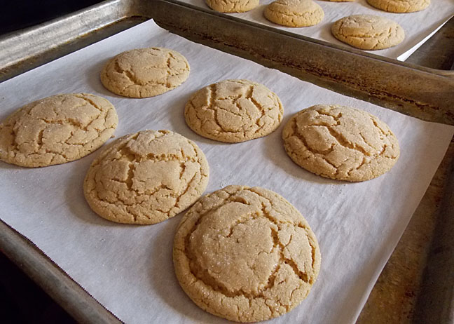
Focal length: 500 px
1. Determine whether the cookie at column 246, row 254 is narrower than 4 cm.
nope
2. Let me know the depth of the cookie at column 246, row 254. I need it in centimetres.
27.9 cm
